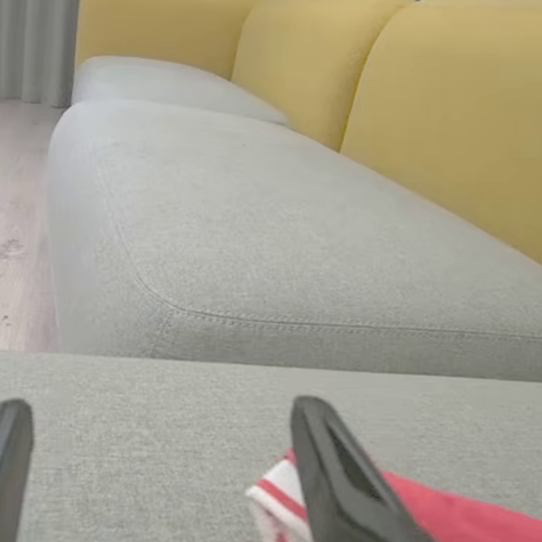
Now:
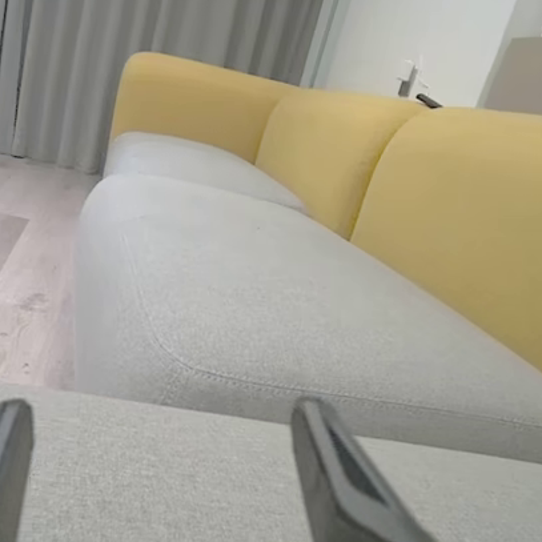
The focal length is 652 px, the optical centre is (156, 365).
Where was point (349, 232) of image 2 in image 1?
[339, 143]
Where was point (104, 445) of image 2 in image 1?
[84, 421]
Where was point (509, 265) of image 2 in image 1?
[519, 165]
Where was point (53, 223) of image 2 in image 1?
[23, 162]
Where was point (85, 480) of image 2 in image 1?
[62, 472]
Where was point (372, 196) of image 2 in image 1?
[360, 103]
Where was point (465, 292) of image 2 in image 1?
[471, 198]
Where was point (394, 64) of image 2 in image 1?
out of view
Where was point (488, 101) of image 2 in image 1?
out of view
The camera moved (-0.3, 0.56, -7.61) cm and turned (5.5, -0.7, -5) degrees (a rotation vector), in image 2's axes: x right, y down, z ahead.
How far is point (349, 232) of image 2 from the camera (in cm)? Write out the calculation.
In image 1: (339, 143)
Lens distortion: small
Without the rotation = (339, 143) rotated by (-5.5, 0.7, 5) degrees = (358, 227)
Parallax in x = 358 - 349 = 9 px, too small to triangulate
Depth by eye ≈ 172.2 cm
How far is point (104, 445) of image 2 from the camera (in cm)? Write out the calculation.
In image 1: (84, 421)
Lens distortion: small
Without the rotation = (84, 421) rotated by (-5.5, 0.7, 5) degrees = (84, 478)
Parallax in y = 478 - 445 = 33 px
Pixels from centre = 478 - 365 = 113 px
Depth = (focal length × move down - pixels from centre × move ahead) / parallax = (652 × 0.56 - 113 × (-7.61)) / 33 = (365.12 - (-859.93)) / 33 = 1225.05 / 33 = 37.1 cm
